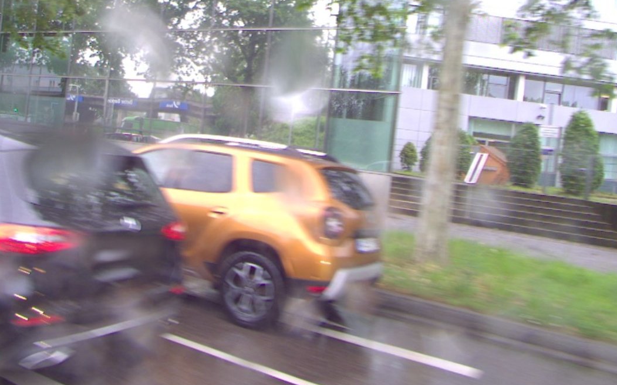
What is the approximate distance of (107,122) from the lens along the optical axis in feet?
77.4

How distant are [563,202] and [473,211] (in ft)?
8.21

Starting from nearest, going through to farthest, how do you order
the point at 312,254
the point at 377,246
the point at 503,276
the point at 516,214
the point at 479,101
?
the point at 312,254 < the point at 377,246 < the point at 503,276 < the point at 516,214 < the point at 479,101

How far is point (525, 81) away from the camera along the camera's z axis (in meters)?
45.3

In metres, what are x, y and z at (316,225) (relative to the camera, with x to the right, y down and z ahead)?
(0.06, 0.27, 5.12)

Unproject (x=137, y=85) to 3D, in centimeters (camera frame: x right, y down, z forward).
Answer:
(-703, -426, 2304)

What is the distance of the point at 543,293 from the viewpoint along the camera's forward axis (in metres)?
7.42

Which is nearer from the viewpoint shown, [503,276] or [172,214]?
[172,214]

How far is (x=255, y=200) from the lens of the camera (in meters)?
5.33

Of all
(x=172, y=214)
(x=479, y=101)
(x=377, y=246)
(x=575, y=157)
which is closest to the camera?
(x=172, y=214)

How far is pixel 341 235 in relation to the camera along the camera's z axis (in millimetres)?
5287

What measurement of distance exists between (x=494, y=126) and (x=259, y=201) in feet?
118

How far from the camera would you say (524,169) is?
23.1m

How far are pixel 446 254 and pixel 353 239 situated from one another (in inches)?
162

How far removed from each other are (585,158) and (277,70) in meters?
14.5

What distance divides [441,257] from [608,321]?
2435 millimetres

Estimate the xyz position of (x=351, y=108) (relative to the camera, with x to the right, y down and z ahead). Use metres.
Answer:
(1.68, -3.22, 23.09)

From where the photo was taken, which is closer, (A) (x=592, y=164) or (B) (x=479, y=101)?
(A) (x=592, y=164)

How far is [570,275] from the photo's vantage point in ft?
32.0

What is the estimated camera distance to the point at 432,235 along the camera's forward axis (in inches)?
351

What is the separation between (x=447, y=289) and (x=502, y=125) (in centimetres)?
3347

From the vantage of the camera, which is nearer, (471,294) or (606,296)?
(471,294)

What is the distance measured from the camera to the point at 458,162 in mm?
8890
